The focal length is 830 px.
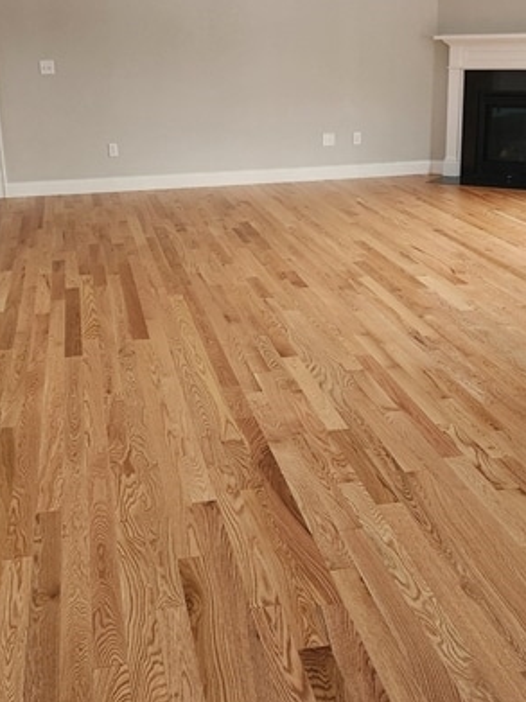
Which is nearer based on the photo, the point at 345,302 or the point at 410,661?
the point at 410,661

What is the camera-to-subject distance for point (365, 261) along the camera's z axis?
17.8 feet

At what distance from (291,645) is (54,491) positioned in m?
1.06

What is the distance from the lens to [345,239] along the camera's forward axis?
19.6 feet

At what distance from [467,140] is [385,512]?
6.08 m

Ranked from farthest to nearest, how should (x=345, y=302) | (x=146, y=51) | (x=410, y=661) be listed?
(x=146, y=51) > (x=345, y=302) > (x=410, y=661)

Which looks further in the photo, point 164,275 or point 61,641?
point 164,275

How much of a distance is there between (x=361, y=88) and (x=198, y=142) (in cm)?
169

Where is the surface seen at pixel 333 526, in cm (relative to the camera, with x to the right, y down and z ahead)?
(21, 53, 259)

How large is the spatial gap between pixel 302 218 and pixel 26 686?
16.7ft

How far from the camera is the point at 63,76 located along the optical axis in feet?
24.1

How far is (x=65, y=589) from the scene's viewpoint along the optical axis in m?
2.32

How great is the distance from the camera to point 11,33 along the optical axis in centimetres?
713

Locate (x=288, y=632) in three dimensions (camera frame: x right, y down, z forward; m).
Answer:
(0.06, 0.70, 2.15)

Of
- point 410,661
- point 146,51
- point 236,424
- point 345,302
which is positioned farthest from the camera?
point 146,51

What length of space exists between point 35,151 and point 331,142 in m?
2.85

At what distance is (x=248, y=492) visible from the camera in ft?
9.10

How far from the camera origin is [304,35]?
25.2 ft

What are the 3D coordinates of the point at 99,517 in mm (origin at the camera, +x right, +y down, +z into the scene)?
(-512, 517, 2645)

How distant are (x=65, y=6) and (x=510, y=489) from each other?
6194 millimetres

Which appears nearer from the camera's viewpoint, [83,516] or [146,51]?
[83,516]

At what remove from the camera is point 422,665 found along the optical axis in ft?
6.70

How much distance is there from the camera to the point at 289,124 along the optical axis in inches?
313
